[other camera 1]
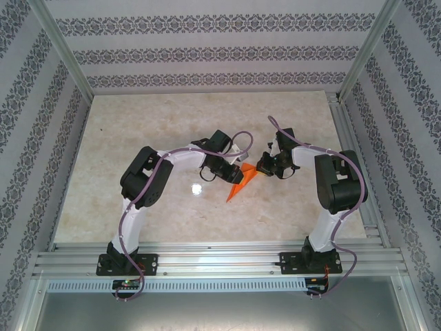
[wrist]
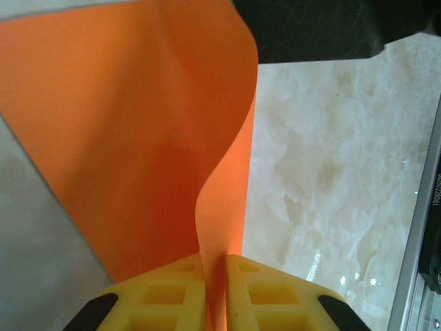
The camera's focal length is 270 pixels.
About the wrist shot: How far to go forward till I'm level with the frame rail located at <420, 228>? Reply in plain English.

The gripper's remaining advance to be level with the frame rail located at <420, 228> is 6.2 inches.

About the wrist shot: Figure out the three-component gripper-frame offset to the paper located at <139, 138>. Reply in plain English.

The three-part move needed to put the fingertips on the paper located at <139, 138> is 1.1 inches left, 1.6 inches up and 0.8 inches forward.

